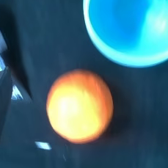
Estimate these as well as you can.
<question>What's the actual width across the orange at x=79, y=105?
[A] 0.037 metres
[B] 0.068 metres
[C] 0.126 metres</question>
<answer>B</answer>
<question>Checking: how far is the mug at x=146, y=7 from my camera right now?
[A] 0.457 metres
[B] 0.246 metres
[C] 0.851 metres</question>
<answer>B</answer>
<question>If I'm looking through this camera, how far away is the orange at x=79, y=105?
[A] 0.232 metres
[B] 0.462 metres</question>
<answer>A</answer>
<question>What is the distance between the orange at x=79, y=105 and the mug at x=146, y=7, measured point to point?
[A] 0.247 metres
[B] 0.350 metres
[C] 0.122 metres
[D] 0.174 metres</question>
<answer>C</answer>
